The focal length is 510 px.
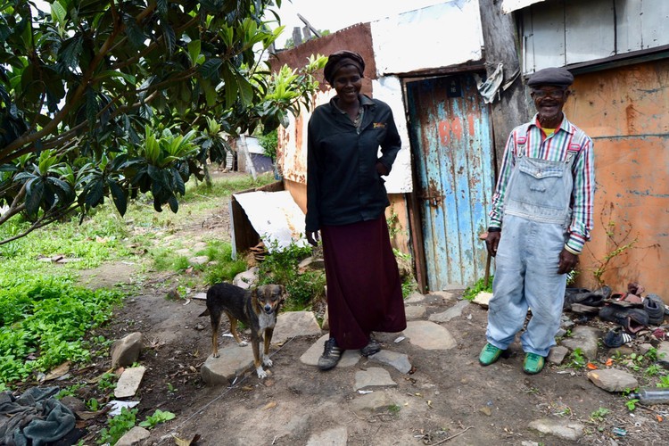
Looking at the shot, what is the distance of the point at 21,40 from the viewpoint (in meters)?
2.31

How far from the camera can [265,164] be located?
1945 centimetres

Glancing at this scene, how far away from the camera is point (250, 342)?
4598 millimetres

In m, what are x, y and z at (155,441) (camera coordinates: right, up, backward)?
(-1.12, -1.38, -3.18)

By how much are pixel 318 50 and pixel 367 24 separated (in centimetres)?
121

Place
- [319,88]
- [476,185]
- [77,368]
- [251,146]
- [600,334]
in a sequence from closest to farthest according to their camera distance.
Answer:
1. [600,334]
2. [77,368]
3. [476,185]
4. [319,88]
5. [251,146]

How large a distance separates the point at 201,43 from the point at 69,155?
1565mm

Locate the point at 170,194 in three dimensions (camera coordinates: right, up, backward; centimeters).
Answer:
(-93, 17, -288)

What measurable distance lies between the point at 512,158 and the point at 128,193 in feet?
8.49

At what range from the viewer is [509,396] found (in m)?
3.27

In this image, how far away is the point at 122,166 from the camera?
111 inches

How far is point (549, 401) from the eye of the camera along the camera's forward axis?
3215 millimetres

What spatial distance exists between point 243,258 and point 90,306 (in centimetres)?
221

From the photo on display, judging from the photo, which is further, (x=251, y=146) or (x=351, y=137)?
(x=251, y=146)

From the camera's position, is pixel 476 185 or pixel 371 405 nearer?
pixel 371 405

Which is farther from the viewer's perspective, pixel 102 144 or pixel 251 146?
pixel 251 146

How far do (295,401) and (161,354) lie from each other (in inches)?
85.6

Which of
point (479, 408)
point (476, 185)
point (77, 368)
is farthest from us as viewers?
point (476, 185)

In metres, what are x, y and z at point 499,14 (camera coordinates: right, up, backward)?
(1.63, 2.05, -4.98)

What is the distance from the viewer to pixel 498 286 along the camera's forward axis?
3.50m

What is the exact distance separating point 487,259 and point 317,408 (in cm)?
286

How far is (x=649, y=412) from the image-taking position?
10.1 feet

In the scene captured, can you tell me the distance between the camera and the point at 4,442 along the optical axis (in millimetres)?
3254
